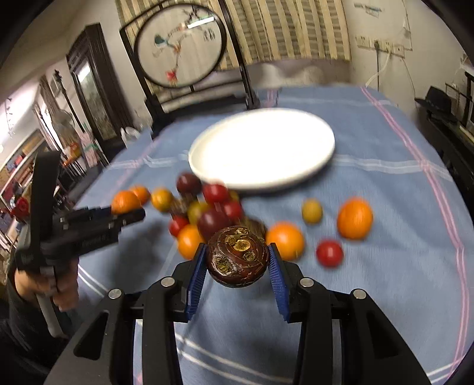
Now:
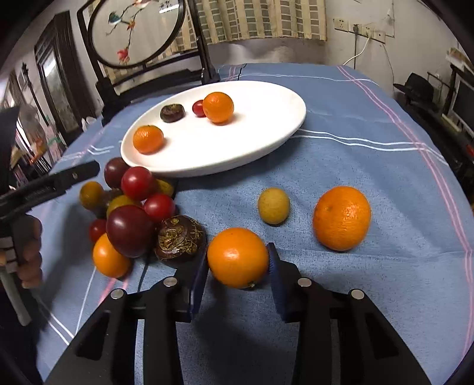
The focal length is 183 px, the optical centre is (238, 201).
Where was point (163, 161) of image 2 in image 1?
[226, 176]
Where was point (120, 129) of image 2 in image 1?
[174, 145]
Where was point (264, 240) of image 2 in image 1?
[305, 234]
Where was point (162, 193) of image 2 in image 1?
[233, 200]
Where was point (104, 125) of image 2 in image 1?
[153, 139]
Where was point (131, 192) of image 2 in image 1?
[213, 200]
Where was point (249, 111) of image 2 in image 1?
[290, 139]
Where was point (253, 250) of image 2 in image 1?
[300, 236]
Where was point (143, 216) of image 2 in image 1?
[226, 215]
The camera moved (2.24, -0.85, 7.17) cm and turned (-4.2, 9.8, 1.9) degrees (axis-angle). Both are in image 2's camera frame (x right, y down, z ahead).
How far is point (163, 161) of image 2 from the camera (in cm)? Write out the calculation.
Match in image 1: (226, 176)
Lens distortion: too large to triangulate
Depth by eye ≈ 20.4 cm
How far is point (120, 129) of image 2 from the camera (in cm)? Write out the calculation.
Match in image 1: (174, 145)
Lens distortion: too large to triangulate
Depth by eye ≈ 33.5 cm
